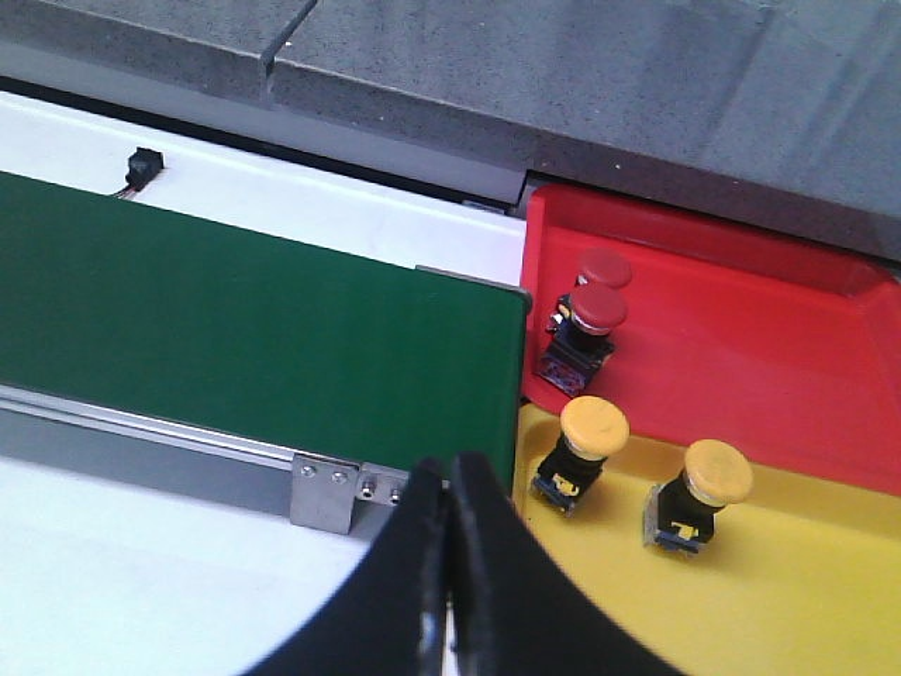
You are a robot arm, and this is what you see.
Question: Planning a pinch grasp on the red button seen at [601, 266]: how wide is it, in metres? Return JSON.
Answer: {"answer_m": 0.04}

